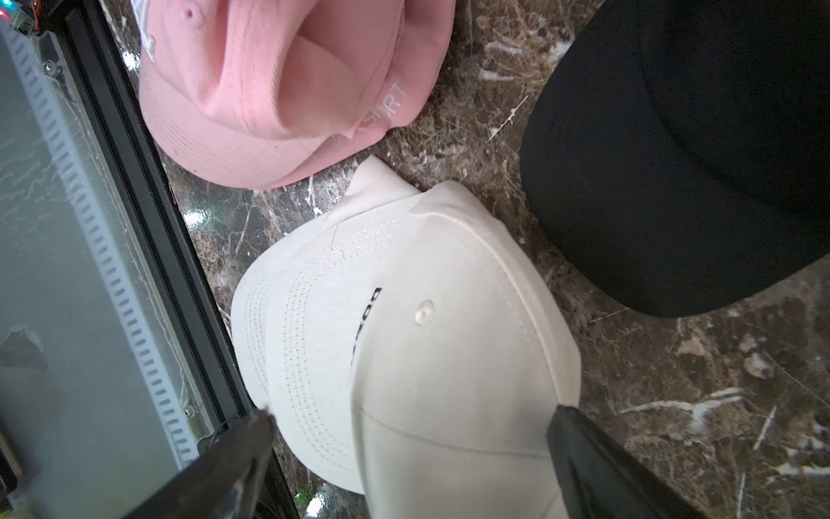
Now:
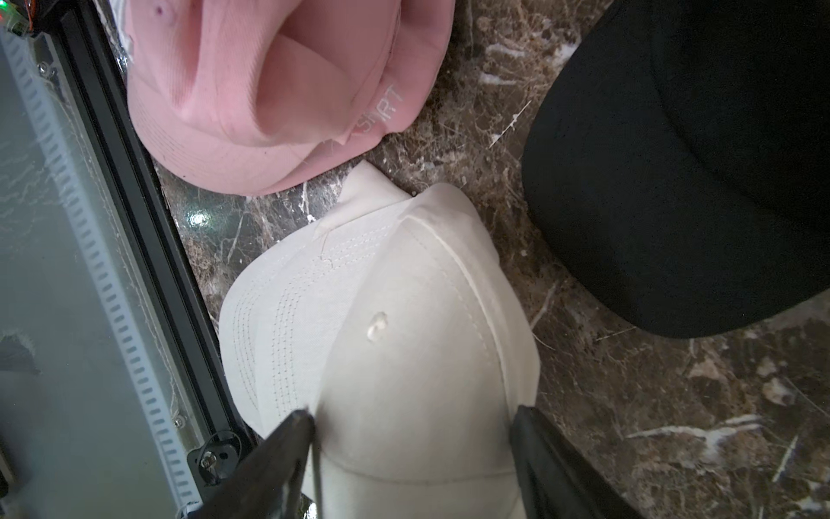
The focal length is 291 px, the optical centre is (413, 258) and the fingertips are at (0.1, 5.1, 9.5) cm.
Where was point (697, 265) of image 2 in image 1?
[684, 249]
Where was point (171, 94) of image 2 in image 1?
[197, 91]
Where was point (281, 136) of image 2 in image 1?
[298, 130]
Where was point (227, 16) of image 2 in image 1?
[252, 18]
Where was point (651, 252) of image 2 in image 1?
[641, 237]
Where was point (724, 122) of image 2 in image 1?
[707, 113]
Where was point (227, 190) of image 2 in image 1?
[236, 184]
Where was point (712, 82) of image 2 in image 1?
[695, 76]
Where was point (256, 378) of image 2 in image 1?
[268, 365]
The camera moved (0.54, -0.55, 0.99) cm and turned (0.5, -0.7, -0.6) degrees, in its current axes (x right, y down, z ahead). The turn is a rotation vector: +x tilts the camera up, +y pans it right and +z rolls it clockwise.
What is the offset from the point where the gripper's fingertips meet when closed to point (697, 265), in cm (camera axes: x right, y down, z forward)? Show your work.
Same point in image 1: (684, 249)
Lens distortion: small, but non-square pixels can throw off triangulation
Estimated depth ≈ 15.4 cm
Right of the camera = (x − centre x) × depth ÷ focal length = (697 − 413) × 15.4 ÷ 291 = 15.0 cm
Down from the camera = (y − centre y) × depth ÷ focal length = (265 − 258) × 15.4 ÷ 291 = 0.4 cm
Offset = (right, down, depth) − fingertips = (15.0, 0.4, 15.4) − (0.1, 5.1, 9.5) = (14.9, -4.7, 5.9) cm
Between the fingers? no
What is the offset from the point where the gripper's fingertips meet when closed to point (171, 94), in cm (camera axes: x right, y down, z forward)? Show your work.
Same point in image 1: (197, 91)
Lens distortion: small
Corrected for the turn = (197, 91) rotated by (-0.5, 0.7, 0.6) degrees = (205, 94)
Shift in x = 205 − 171 = 34 px
Pixels from centre = 205 − 413 = -208 px
Depth = (focal length × move right − pixels from centre × move ahead) ÷ shift = (291 × 0.54 − (-208) × 0.99) ÷ 34 = (157.14 − (-205.92)) ÷ 34 = 363.06 ÷ 34 = 10.7 cm
Right of the camera ≈ -8.9 cm
Down from the camera ≈ -5.6 cm
Offset = (right, down, depth) − fingertips = (-8.9, -5.6, 10.7) − (0.1, 5.1, 9.5) = (-9.0, -10.7, 1.2) cm
Between the fingers? no
